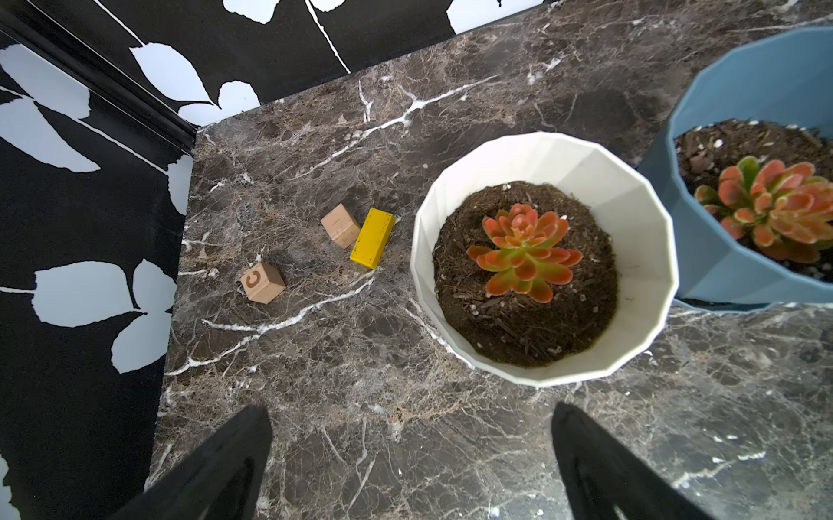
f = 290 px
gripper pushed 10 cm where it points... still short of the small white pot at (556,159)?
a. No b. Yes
b. Yes
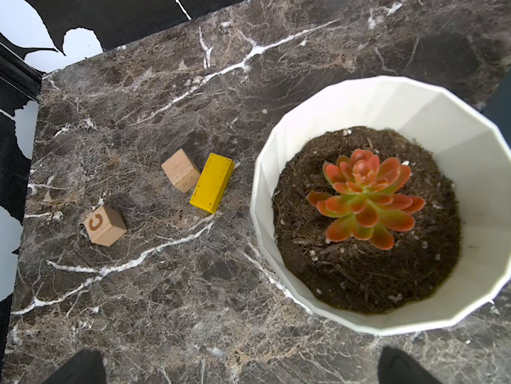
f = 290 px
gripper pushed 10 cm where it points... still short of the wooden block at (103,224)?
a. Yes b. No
a. Yes
